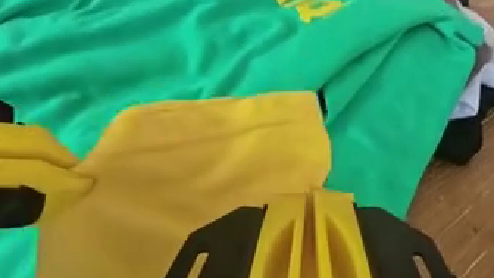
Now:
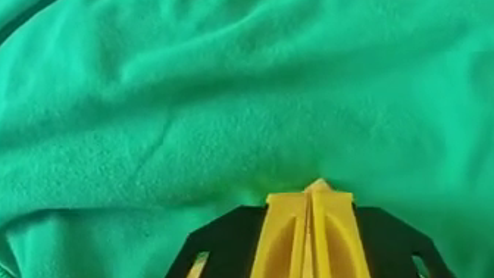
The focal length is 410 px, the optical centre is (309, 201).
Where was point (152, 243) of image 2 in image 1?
[32, 113]
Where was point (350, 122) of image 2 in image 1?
[134, 53]
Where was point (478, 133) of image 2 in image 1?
[205, 47]
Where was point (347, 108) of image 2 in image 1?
[133, 48]
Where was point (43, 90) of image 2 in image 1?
out of view
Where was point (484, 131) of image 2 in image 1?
[208, 46]
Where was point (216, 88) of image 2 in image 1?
[67, 46]
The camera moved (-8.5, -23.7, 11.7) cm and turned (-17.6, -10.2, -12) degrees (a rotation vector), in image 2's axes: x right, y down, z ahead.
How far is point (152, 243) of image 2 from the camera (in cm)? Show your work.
In image 1: (32, 113)
Lens distortion: too large to triangulate
Depth ~ 18.6 cm
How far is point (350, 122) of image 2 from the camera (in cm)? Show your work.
In image 1: (134, 53)
Lens distortion: too large to triangulate
Depth ~ 20.5 cm
